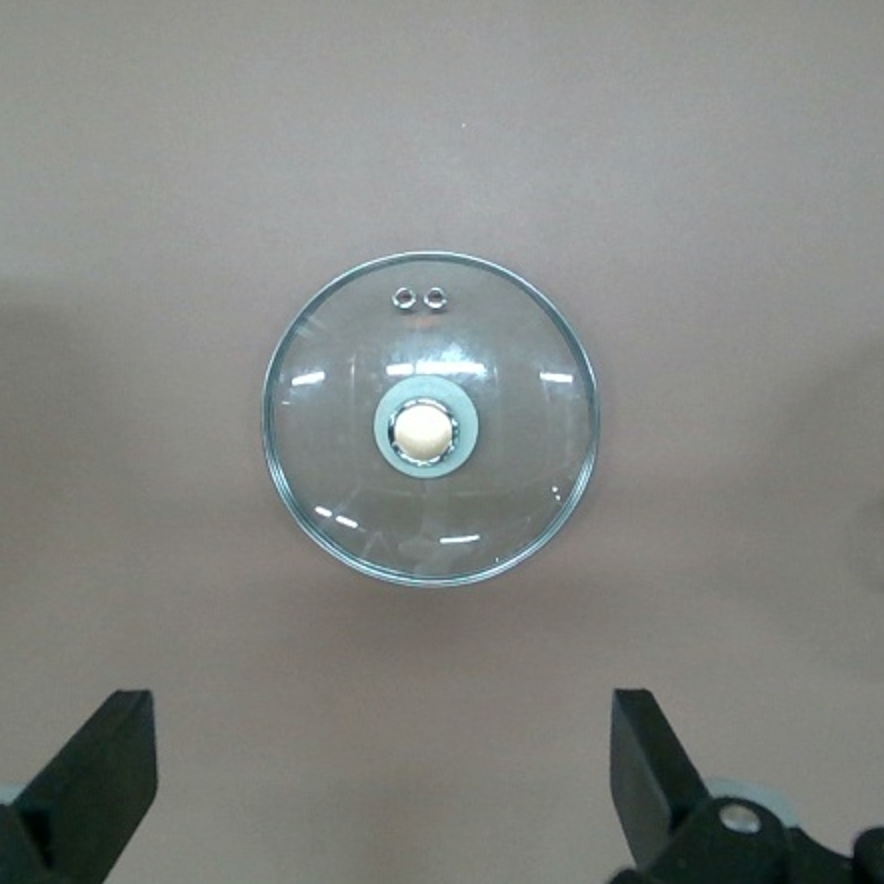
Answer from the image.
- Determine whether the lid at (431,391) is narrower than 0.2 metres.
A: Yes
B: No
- B
